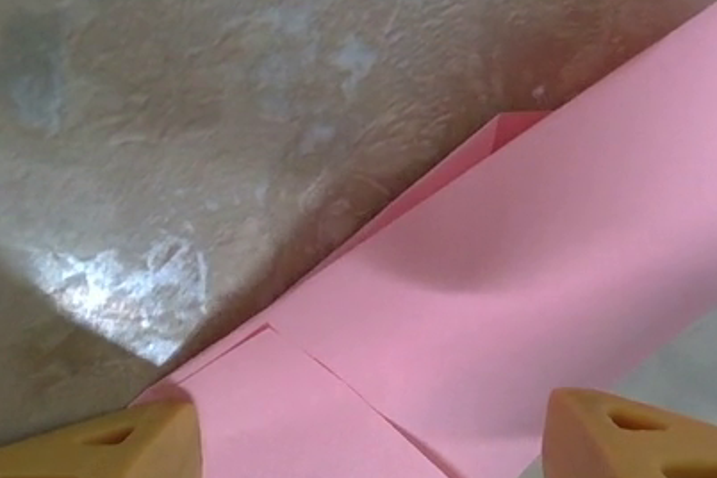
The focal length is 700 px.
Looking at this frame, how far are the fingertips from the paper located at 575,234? 50 mm
